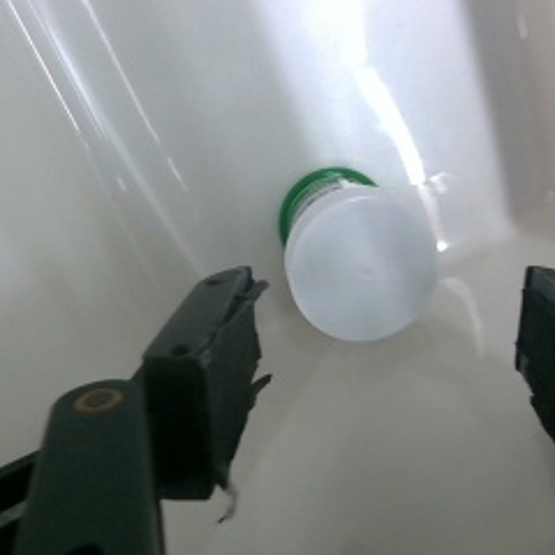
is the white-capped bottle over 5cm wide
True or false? False
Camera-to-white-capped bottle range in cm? 12.8cm
